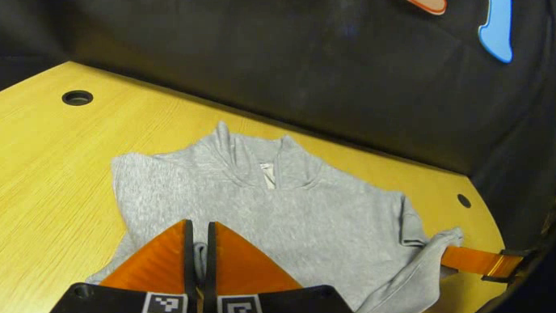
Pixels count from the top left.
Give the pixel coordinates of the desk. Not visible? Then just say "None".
[12, 200]
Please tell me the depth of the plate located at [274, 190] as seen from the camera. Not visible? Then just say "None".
None
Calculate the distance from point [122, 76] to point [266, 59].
0.279 meters.
